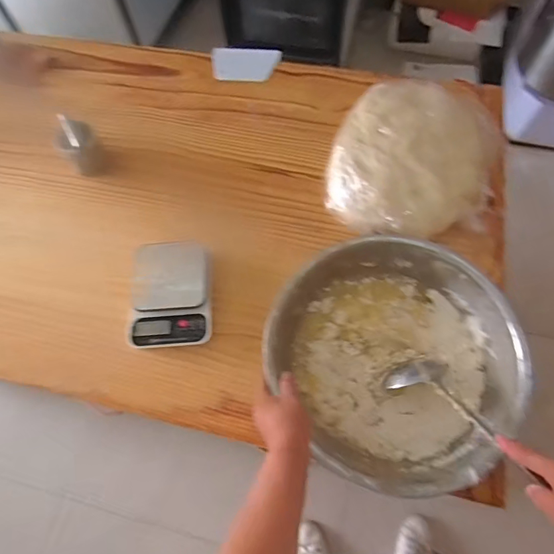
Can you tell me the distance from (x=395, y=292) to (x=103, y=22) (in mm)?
1673

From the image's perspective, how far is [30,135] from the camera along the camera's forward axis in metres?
0.783

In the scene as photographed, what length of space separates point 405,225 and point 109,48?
28.89 inches

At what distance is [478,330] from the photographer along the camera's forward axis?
604mm

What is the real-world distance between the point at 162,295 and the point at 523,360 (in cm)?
51.5

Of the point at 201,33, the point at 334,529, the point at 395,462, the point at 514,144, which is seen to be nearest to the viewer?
the point at 395,462

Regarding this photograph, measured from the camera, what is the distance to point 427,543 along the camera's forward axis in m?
1.008

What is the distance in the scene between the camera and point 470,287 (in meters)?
0.594

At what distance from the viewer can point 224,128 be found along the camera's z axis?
0.822 metres

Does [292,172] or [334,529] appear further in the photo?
[334,529]

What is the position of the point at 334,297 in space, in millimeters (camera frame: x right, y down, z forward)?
(88, 32, 640)

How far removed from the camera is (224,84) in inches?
33.62

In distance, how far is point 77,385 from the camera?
0.596 metres

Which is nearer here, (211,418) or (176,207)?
(211,418)

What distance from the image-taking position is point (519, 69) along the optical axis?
4.100 feet

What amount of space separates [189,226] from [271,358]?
0.316 m

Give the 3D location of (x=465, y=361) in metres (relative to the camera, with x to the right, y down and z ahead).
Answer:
(0.272, 0.122, 0.600)

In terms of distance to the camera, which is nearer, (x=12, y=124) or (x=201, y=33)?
(x=12, y=124)

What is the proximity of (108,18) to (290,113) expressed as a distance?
126.7 centimetres

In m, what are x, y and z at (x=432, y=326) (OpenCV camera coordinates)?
(0.236, 0.074, 0.627)

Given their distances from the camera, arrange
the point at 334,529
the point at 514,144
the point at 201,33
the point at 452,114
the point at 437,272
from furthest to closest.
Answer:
1. the point at 201,33
2. the point at 514,144
3. the point at 334,529
4. the point at 452,114
5. the point at 437,272

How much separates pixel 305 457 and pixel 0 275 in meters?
0.586

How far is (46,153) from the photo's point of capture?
30.37 inches
